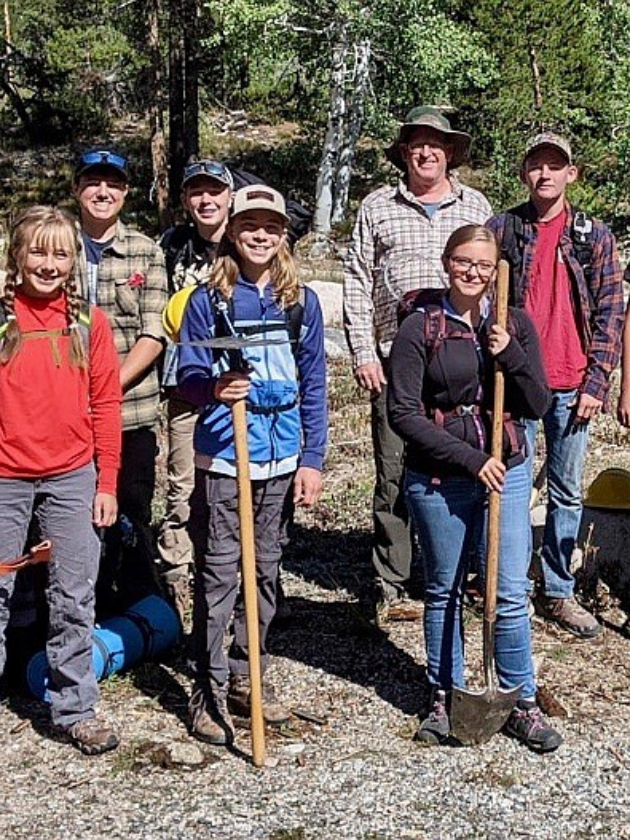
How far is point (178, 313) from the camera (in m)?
4.996
